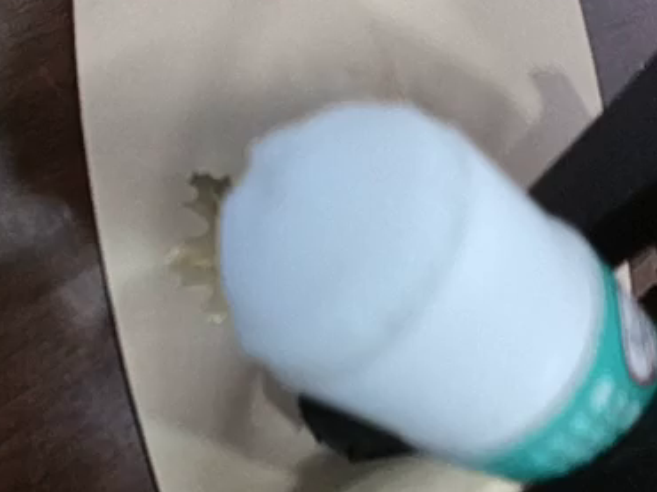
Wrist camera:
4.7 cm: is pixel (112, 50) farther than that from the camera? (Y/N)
Y

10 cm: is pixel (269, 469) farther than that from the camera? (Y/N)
N

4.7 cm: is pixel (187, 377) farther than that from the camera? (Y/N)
Y

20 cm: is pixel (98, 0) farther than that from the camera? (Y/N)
N

